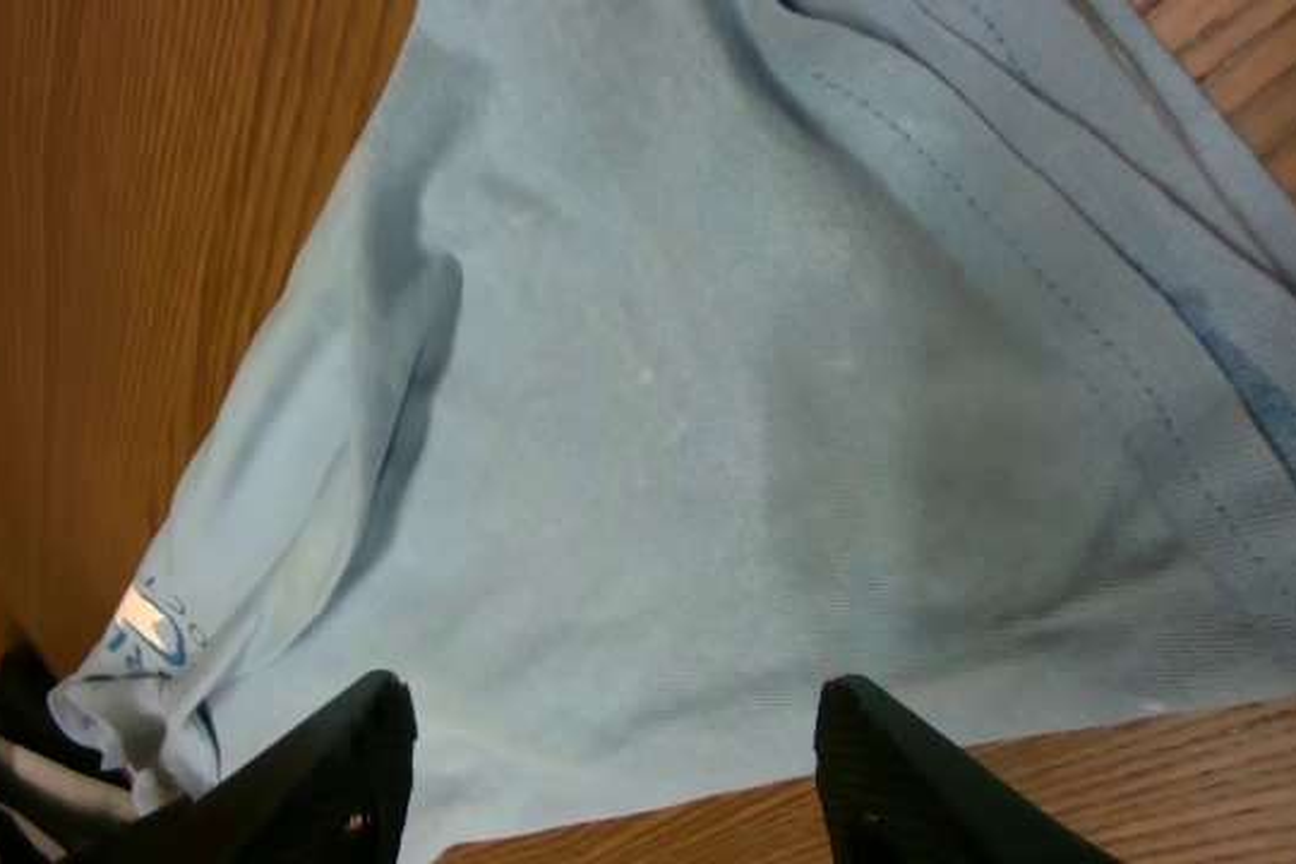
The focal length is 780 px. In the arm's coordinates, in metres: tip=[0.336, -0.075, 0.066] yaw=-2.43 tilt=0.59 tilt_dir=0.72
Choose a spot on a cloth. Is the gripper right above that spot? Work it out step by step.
Cloth: pixel (819, 356)
Going straight down, the gripper lands at: (829, 472)
Offset right in the picture ≈ -0.005 m
Offset up in the picture ≈ 0.023 m
Picture right, in the arm's axes = (cos(yaw), sin(yaw)) = (cos(-2.43), sin(-2.43)) = (-0.757, -0.653)
Picture up, in the arm's axes = (-sin(yaw), cos(yaw)) = (0.653, -0.757)
Move = offset right × picture right + offset up × picture up = -0.005 × (-0.757, -0.653) + 0.023 × (0.653, -0.757) = (0.019, -0.014) m
Target = tip + move = (0.336, -0.075) + (0.019, -0.014) = (0.355, -0.089) m
Length of the move = √(0.019² + (-0.014)²) = 0.024 m
Lined up (within 0.02 m)? 0.024 ≥ 0.02, so no
